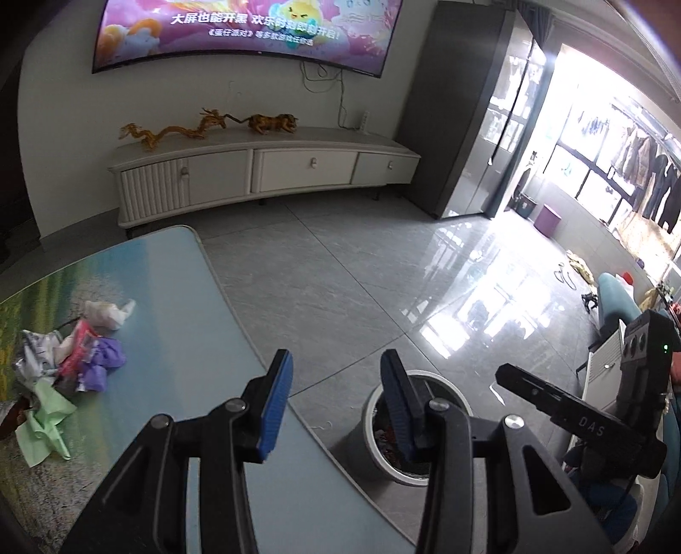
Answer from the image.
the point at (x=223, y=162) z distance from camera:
93.5 centimeters.
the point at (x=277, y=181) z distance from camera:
118.2 centimeters.
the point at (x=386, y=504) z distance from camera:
49.9 centimeters.
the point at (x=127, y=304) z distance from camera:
24.1 centimeters.
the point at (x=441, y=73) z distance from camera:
123.1 centimeters.
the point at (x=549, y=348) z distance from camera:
108.2 centimeters.
